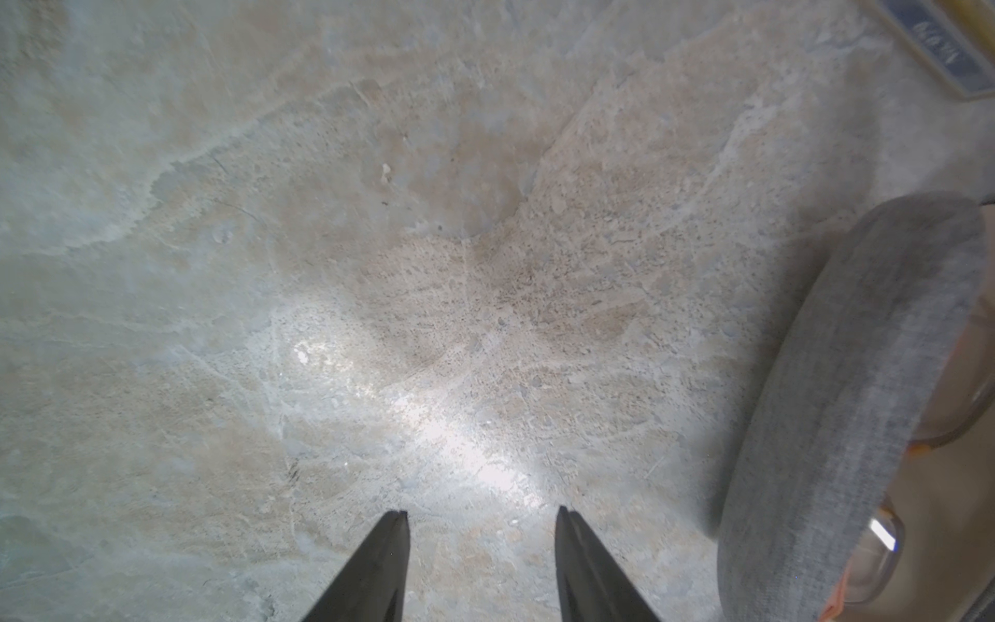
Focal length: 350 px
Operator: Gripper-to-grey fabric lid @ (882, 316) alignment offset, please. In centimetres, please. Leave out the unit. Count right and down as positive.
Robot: (+13.4, -3.9)
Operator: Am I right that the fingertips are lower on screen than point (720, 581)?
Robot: no
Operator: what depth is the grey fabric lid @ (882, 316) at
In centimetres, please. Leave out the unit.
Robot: 11.6
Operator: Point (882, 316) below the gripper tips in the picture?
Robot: no
